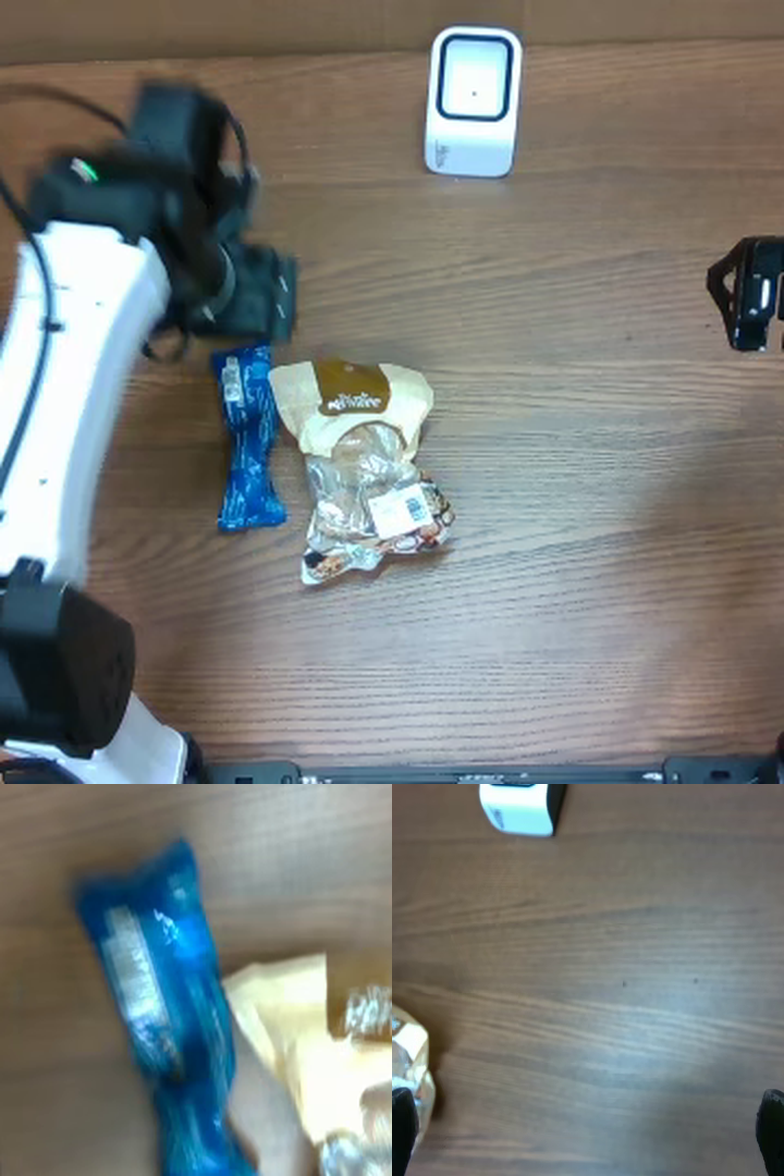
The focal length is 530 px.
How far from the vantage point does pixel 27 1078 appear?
297 mm

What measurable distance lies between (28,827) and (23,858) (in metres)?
0.015

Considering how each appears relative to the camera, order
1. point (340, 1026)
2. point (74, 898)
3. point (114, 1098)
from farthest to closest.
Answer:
1. point (114, 1098)
2. point (74, 898)
3. point (340, 1026)

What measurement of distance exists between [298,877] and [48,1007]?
0.483 ft

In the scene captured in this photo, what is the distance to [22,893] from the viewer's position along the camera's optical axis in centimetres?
27.4

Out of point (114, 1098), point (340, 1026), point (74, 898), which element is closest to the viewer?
point (340, 1026)

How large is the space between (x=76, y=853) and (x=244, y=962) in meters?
0.101

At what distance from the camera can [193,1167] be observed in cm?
25.4

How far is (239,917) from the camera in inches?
10.74

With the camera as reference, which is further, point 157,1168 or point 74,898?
point 157,1168

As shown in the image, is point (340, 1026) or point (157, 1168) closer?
point (340, 1026)

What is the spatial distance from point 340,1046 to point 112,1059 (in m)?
0.124

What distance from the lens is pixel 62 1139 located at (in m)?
0.304

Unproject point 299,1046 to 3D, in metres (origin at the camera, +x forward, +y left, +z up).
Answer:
(0.249, -0.049, -0.031)

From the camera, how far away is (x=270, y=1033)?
25.5 cm

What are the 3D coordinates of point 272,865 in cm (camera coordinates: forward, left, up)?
(26.7, -3.9, 5.8)

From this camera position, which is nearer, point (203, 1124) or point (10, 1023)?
point (203, 1124)

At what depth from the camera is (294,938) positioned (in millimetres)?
274

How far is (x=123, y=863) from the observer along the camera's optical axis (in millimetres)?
269

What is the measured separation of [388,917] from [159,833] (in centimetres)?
12.5

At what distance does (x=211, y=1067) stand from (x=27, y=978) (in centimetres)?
10.9

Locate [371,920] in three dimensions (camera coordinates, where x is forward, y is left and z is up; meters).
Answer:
(0.271, -0.092, 0.031)

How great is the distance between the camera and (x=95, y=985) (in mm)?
283
